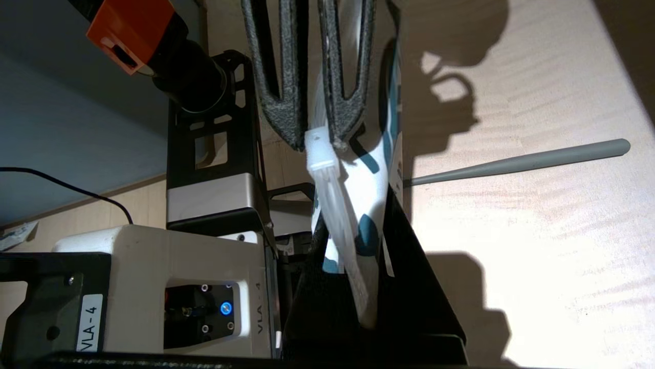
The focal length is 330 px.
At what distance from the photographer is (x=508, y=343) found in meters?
0.211

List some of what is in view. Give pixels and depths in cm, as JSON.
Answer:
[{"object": "grey toothbrush", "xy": [521, 162], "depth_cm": 23.2}, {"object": "small white slider", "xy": [319, 150], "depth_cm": 7.4}]

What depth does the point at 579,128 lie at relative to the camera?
232mm

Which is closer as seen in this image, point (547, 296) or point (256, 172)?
point (547, 296)

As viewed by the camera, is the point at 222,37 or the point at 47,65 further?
the point at 222,37

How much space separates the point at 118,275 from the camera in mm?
221

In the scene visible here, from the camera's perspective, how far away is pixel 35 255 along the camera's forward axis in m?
0.195

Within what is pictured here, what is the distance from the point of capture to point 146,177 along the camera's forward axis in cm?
130.9

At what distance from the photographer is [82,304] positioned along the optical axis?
20.0cm

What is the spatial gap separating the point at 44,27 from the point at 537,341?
1.017m

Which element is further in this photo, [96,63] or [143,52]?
[96,63]

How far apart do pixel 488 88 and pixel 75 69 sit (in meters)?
0.934

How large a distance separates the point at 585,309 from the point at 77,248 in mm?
337

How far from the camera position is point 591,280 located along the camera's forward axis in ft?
0.677

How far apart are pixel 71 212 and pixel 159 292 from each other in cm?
159.9

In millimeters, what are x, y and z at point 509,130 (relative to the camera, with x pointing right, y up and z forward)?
(135, 40, 246)

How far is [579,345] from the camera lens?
0.200 m

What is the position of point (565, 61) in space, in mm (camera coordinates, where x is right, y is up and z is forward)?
(179, 93, 248)
